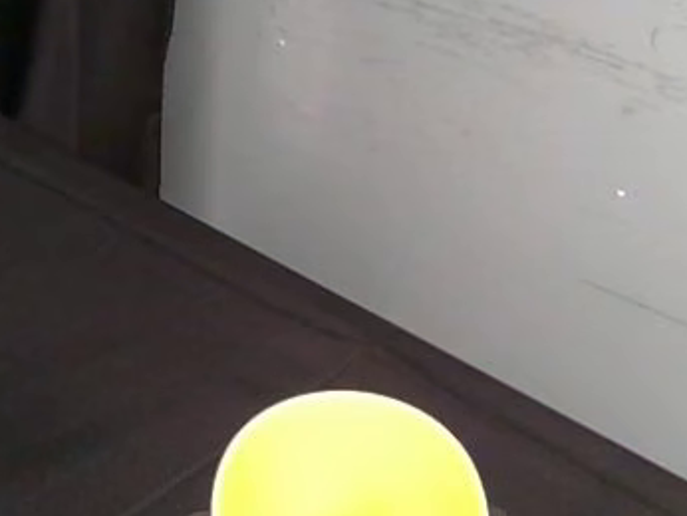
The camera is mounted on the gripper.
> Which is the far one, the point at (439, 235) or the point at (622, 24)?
The point at (439, 235) is farther.
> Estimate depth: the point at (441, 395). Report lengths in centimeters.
Roughly 46.3 cm from the viewpoint.
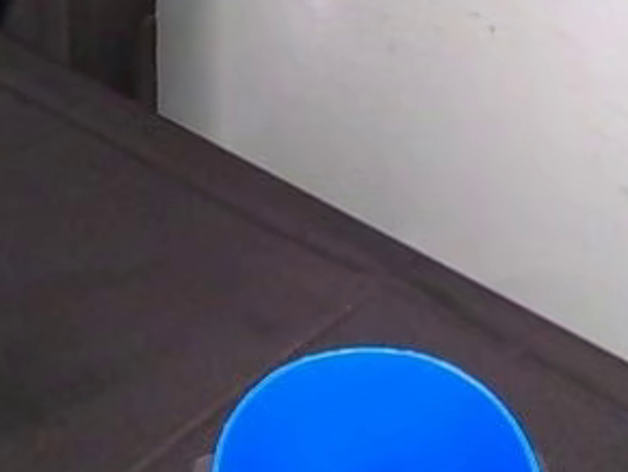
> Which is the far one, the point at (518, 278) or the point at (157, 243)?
The point at (518, 278) is farther.
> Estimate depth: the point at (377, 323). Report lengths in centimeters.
Roughly 46.4 cm from the viewpoint.
